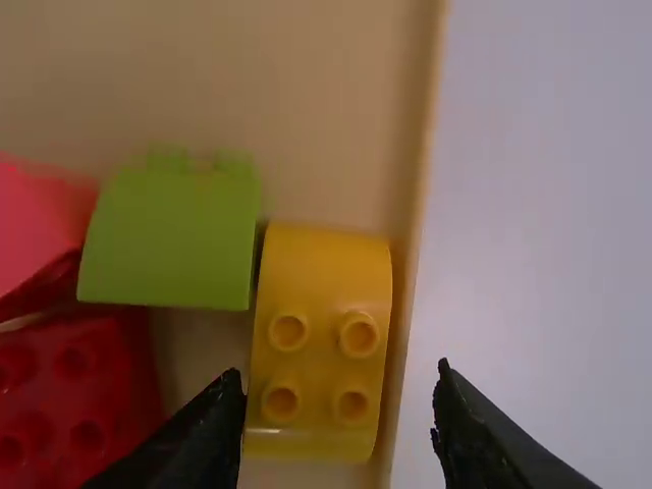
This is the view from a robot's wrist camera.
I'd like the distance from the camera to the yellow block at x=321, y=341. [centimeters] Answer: 9.1 centimeters, roughly.
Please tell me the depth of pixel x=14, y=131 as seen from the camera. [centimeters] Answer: Somewhere near 10.3 centimeters.
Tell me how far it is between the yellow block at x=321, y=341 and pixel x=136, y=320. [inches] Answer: The distance is about 1.9 inches.
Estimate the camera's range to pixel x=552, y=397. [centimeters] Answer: The camera is 12.5 centimeters from pixel x=552, y=397.
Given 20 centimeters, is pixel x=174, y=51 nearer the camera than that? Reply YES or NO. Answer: YES
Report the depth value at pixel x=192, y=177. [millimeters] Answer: Estimated at 92 millimeters.
